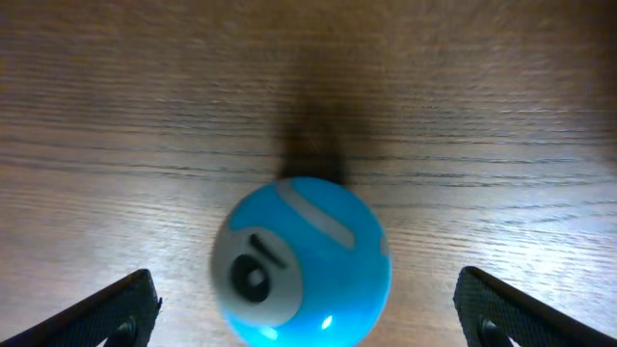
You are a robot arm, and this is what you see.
fingertips to the blue ball located at (303, 261) (meters): 0.015
